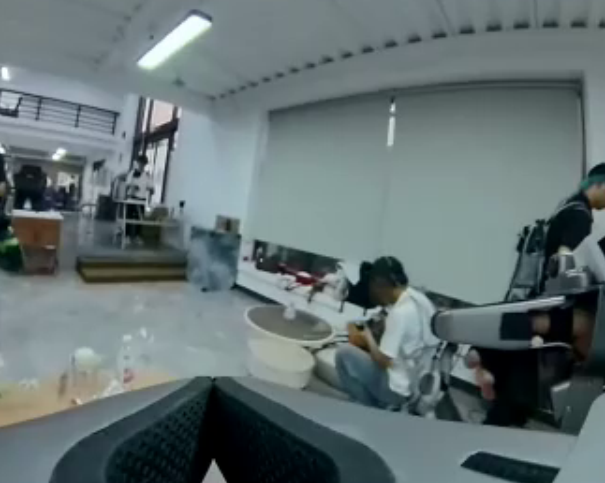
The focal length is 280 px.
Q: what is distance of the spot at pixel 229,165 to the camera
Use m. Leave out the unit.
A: 3.90
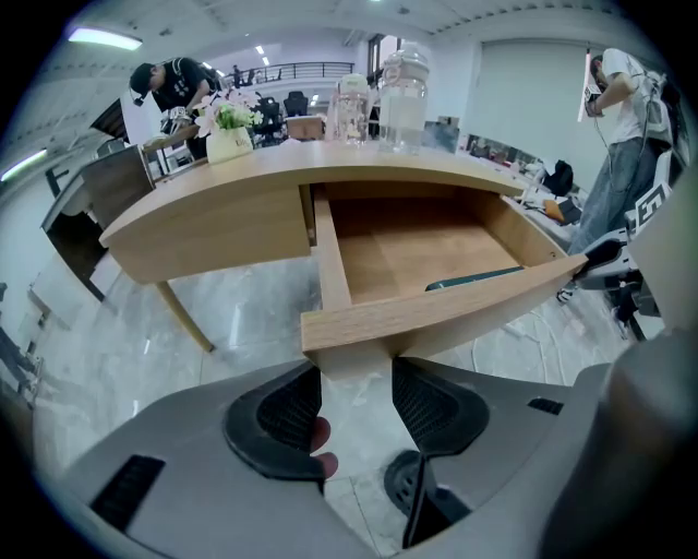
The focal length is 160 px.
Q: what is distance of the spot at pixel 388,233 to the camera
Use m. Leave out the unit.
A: 0.24
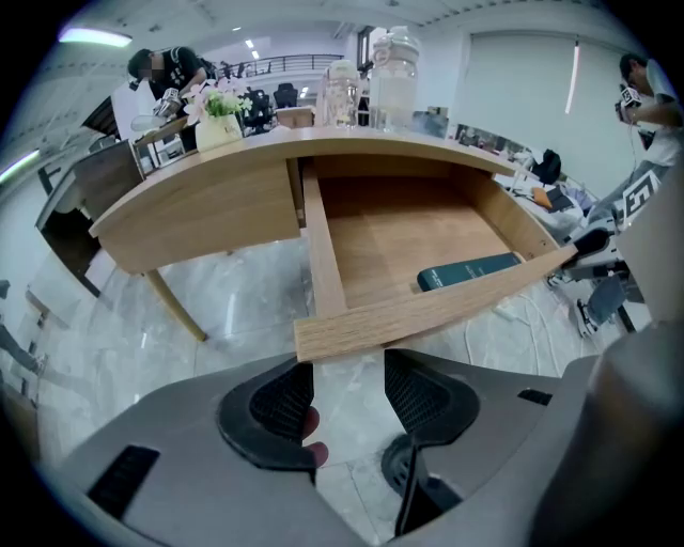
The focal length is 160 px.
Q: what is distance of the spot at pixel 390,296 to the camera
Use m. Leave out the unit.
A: 0.15
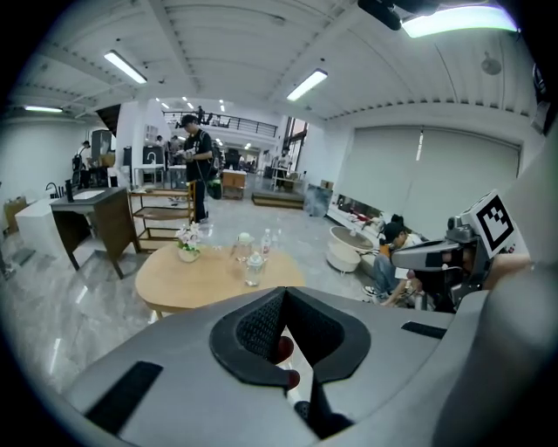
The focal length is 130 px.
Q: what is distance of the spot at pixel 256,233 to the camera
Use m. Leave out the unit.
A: 2.04
